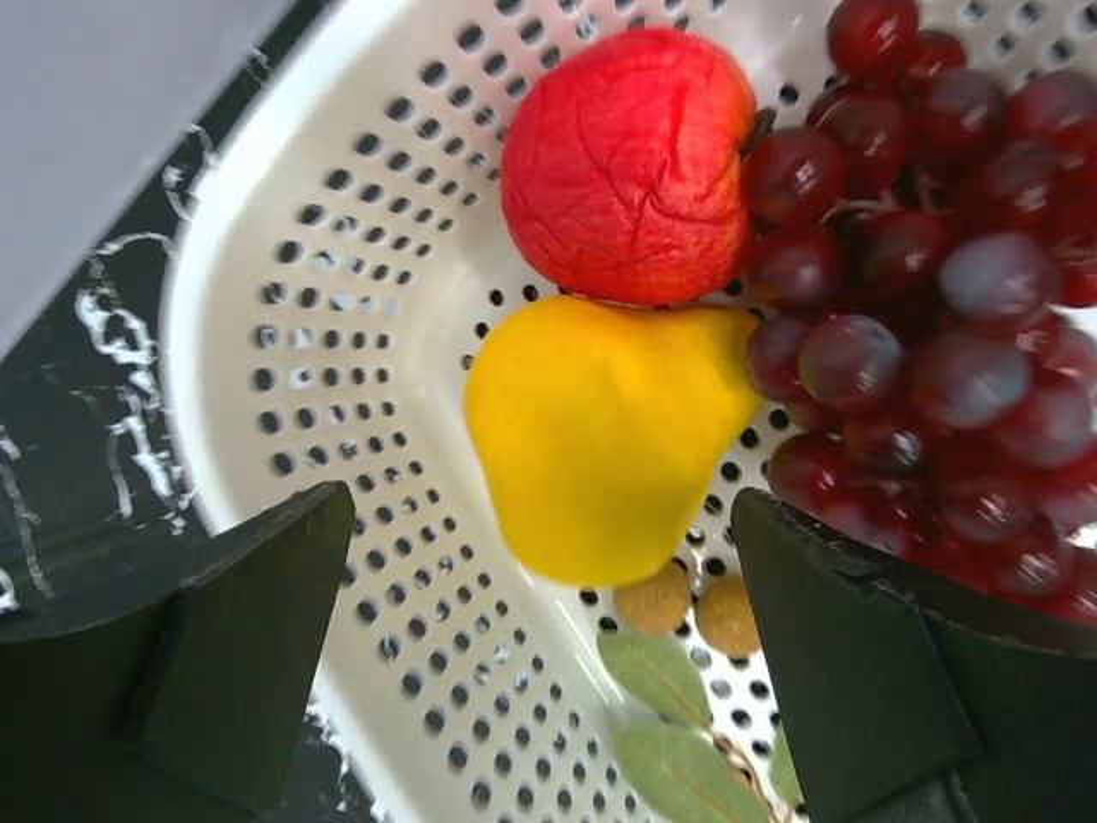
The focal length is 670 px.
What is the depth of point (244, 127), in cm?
14.8
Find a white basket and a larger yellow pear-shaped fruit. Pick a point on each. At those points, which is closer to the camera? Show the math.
White basket: pixel (348, 270), depth ≈ 19.5 cm
Larger yellow pear-shaped fruit: pixel (604, 410), depth ≈ 16.2 cm
Comparison: 16.2 < 19.5
Closer: larger yellow pear-shaped fruit
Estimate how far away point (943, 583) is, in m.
0.09
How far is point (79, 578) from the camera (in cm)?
30.6
